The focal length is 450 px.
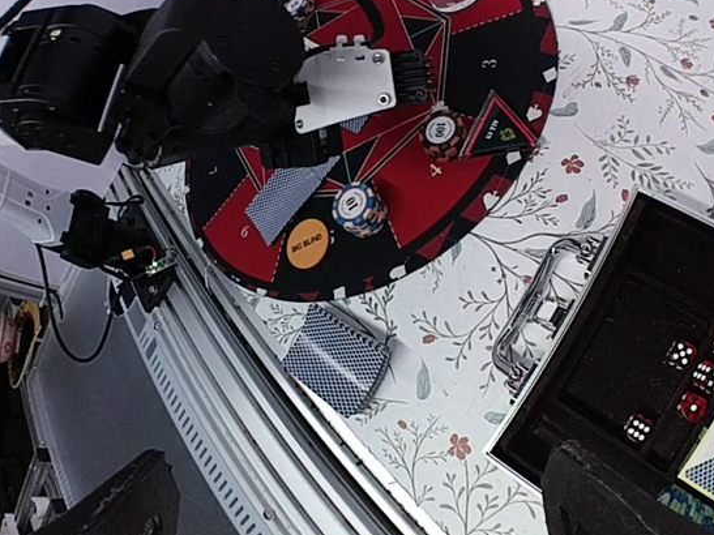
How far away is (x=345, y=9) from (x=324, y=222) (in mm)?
281

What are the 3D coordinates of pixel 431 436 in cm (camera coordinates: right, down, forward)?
(5.6, 12.7, 31.6)

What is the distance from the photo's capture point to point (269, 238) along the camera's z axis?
0.44 meters

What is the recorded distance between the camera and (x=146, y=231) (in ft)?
1.88

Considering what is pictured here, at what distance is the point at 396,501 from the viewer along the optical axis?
316 millimetres

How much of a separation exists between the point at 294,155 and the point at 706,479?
0.35 meters

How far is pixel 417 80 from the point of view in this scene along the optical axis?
0.25 metres

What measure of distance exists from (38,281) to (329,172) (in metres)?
0.64

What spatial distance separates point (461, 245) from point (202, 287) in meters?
0.30

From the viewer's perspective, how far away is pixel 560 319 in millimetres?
287

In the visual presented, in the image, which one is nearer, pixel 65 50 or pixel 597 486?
pixel 597 486

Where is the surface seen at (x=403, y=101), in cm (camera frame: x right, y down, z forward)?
(2.8, -10.0, 25.5)

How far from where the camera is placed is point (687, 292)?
0.23m

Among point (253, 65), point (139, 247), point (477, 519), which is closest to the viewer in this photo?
point (253, 65)

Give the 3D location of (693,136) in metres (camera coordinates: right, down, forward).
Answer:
(0.252, -0.095, 0.256)

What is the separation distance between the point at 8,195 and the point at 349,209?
36.3 cm

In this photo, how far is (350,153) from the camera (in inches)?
16.53

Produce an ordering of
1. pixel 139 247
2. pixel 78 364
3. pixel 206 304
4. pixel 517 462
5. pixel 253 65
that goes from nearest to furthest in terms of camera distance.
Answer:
pixel 253 65, pixel 517 462, pixel 206 304, pixel 139 247, pixel 78 364

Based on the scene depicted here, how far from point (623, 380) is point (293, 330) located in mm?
282

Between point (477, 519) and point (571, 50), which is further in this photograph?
point (571, 50)

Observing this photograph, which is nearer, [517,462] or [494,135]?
[517,462]

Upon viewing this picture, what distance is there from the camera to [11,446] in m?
2.48

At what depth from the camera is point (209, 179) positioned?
533 mm
